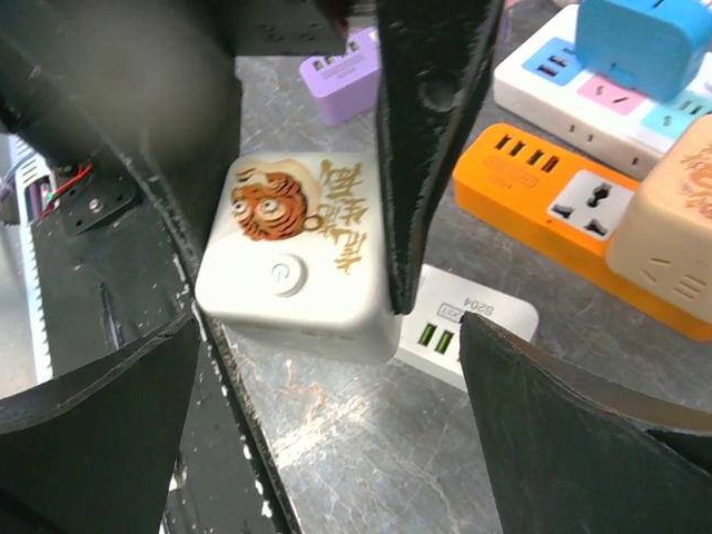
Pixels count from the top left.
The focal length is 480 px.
The surface at (549, 154) or the surface at (145, 269), farther from camera?
Answer:
surface at (145, 269)
From where this photo was taken, how far away is the surface at (692, 337), in centimetres? Leave out the unit.
Answer:
24.6
Guess how far the surface at (431, 317) is from the lens. Use centimetres. Leave out the unit.
Answer:
25.4
In terms of distance from the camera, does the surface at (305, 131) exceed the surface at (296, 23)?
Answer:
Yes
